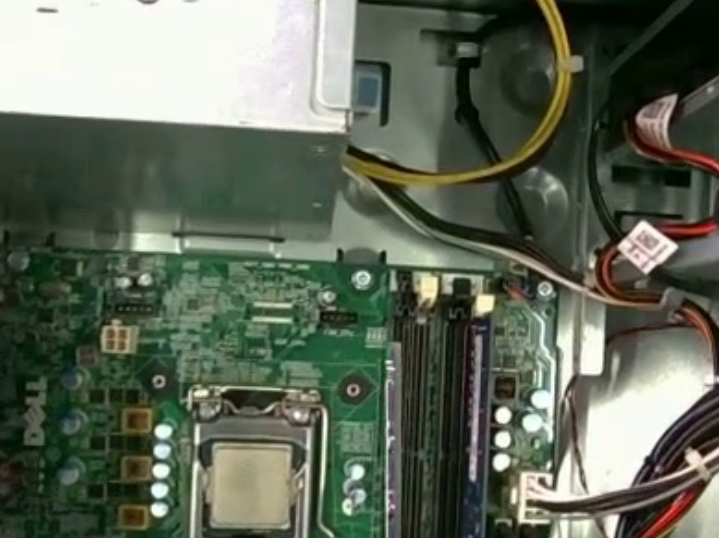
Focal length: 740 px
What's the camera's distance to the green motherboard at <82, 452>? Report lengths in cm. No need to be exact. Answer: Close to 27 centimeters.
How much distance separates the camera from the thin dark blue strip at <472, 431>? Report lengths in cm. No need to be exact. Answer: I'd say 27 centimeters.
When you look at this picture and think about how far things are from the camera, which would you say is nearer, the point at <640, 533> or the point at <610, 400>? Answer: That would be the point at <640, 533>.
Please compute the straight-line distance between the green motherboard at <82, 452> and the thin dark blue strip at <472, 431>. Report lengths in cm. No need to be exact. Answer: Around 15 centimeters.
